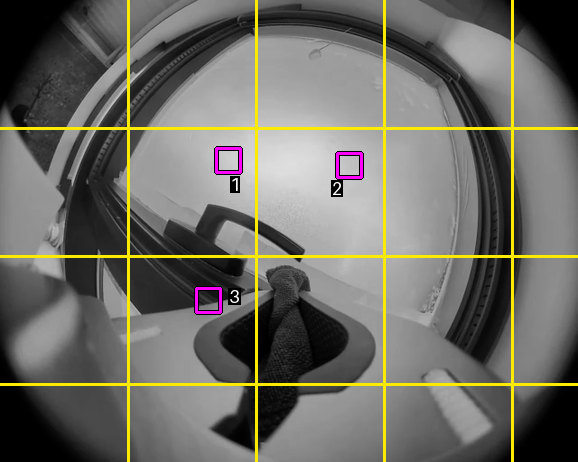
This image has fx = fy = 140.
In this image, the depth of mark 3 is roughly 9.9 centimetres.
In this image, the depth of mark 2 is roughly 17.9 centimetres.
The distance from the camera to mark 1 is 18.9 centimetres.
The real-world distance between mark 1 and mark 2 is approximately 18.1 centimetres.
